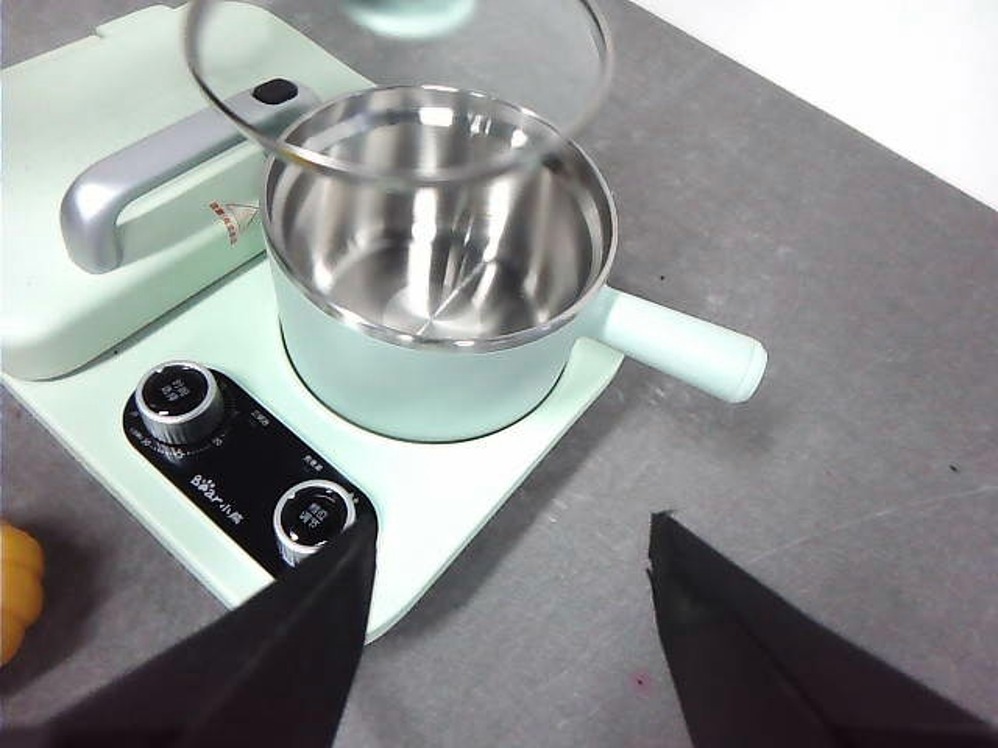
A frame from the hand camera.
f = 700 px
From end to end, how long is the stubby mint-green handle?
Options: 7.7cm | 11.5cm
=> 7.7cm
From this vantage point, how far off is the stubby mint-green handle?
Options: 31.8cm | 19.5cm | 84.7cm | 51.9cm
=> 31.8cm
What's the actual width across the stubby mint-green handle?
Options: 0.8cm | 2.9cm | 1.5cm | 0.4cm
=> 2.9cm
